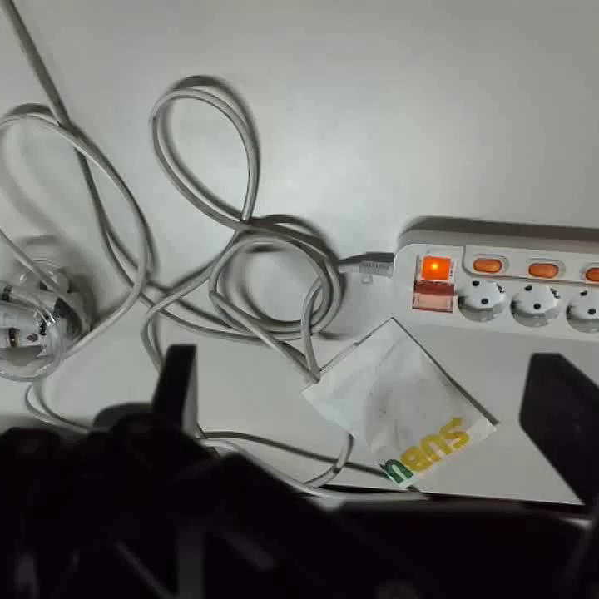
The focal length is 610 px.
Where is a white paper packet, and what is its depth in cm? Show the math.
Pixel: (396, 398)
Opposite edges: (345, 353), (446, 458)
Apparent size = sqrt((446 - 345)^2 + (458 - 353)^2) = 146 px
Real size ≈ 14.9 cm
Distance = focal length * real size / apparent size = 610 * 14.9 / 146 = 62.3 cm
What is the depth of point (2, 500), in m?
0.093
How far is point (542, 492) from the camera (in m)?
0.632
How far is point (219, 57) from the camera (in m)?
0.521
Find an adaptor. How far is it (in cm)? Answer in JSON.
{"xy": [578, 334], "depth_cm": 50.5}
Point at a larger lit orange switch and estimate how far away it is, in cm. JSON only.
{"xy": [435, 266], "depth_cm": 51.4}
